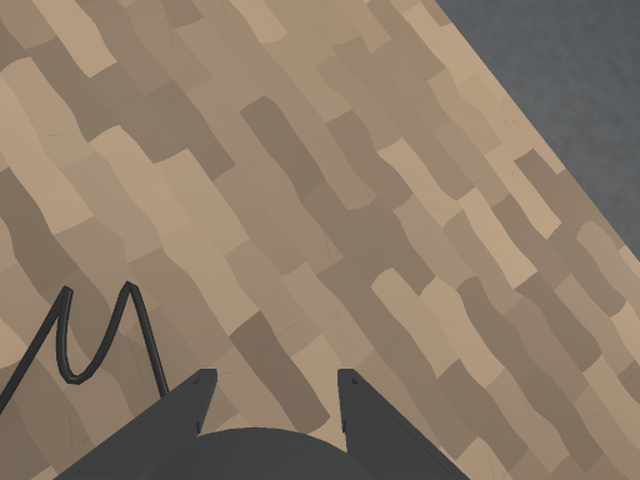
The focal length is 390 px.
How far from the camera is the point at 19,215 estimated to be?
23.3cm

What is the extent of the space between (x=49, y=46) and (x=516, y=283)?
0.357 m

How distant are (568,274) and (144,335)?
29.8 cm

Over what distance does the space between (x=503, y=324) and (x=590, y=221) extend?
11.6 centimetres

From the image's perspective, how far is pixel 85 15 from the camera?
0.868 ft

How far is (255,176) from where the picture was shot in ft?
0.871

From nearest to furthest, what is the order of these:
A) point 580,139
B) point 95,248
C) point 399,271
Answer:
1. point 95,248
2. point 399,271
3. point 580,139

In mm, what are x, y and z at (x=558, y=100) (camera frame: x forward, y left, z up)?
(1376, -830, 486)

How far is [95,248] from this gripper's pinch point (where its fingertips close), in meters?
0.162

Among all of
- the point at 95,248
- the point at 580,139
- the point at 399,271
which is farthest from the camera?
the point at 580,139

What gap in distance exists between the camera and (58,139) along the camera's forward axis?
0.246 m

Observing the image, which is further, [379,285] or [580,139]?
[580,139]

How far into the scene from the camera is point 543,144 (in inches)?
12.44

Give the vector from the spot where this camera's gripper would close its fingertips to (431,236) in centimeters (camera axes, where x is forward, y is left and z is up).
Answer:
(14.4, -9.5, 4.9)

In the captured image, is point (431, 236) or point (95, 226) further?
point (431, 236)

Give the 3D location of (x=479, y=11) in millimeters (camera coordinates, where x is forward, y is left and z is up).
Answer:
(1386, -560, 801)

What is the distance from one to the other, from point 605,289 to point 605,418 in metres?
0.092

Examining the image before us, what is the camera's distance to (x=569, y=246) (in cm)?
30.2

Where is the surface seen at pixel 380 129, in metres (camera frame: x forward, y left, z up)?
(0.291, -0.045, 0.081)

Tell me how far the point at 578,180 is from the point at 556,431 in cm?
131.1

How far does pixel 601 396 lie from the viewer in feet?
0.927

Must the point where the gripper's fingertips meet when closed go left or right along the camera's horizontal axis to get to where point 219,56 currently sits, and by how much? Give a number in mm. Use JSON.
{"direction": "left", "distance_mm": 56}

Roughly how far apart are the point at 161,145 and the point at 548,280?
289mm

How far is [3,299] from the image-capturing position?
0.733ft

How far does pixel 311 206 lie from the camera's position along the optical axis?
0.882 feet
